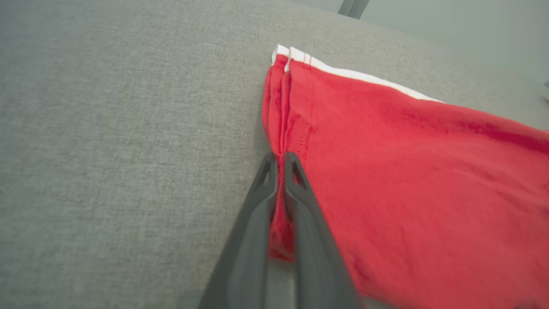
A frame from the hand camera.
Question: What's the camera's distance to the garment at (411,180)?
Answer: Close to 0.135 metres.

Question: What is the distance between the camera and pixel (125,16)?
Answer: The camera is 0.172 metres from pixel (125,16).

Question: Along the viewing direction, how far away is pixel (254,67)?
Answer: Around 0.169 metres.

